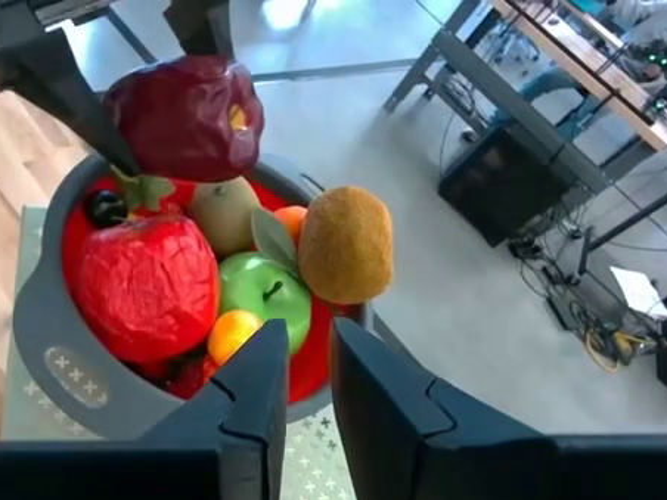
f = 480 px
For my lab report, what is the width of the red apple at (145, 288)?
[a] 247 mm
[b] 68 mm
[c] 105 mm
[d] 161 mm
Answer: [b]
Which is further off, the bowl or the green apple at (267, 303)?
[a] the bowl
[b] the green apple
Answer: [b]
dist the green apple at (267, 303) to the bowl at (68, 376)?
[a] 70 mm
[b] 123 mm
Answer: [b]
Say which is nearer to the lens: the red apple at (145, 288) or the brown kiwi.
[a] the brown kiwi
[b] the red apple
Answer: [b]
